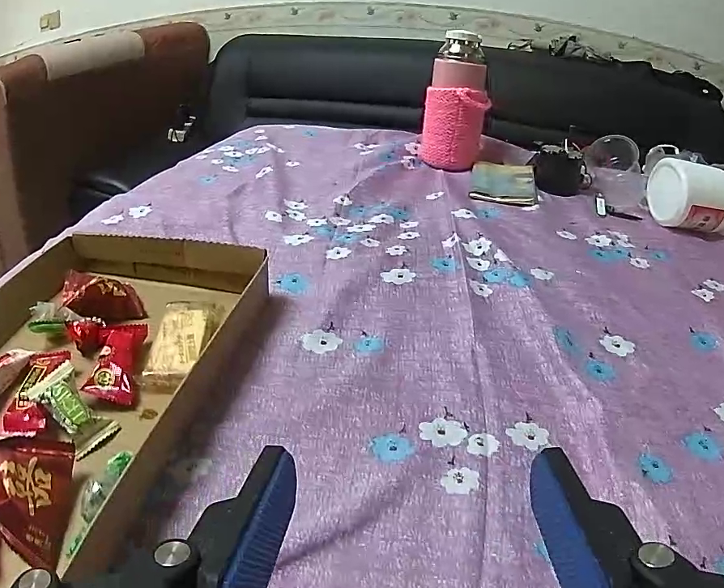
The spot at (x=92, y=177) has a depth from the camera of 1292 mm.
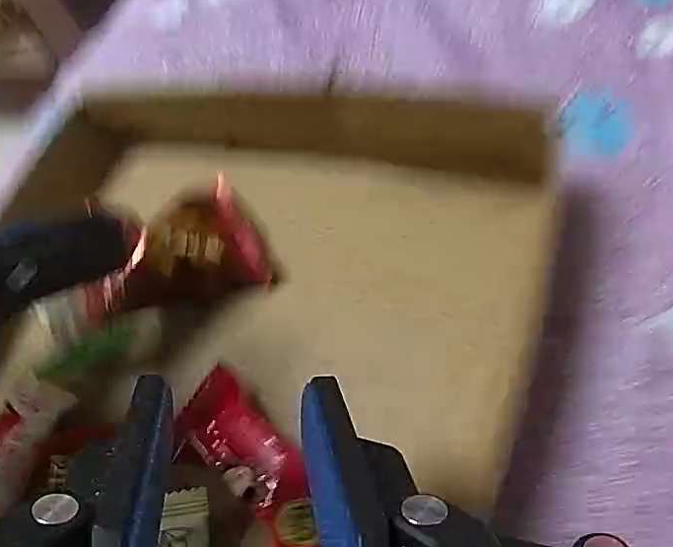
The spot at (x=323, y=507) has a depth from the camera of 92 mm.
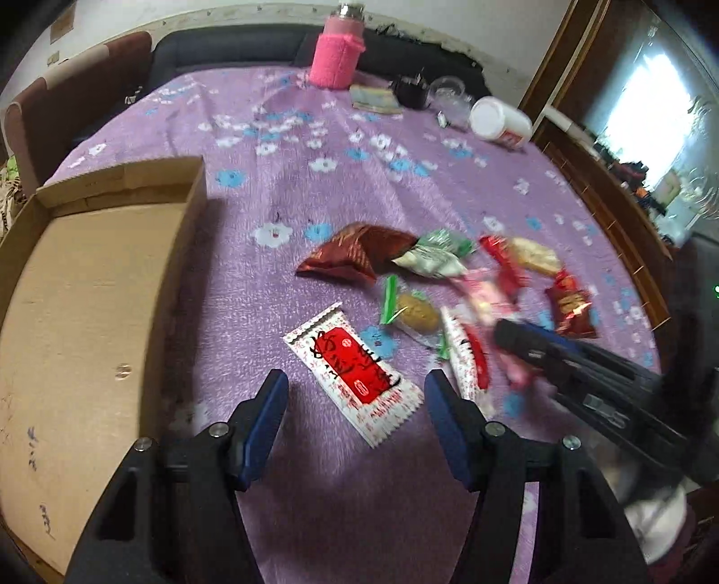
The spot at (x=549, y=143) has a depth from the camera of 945 mm.
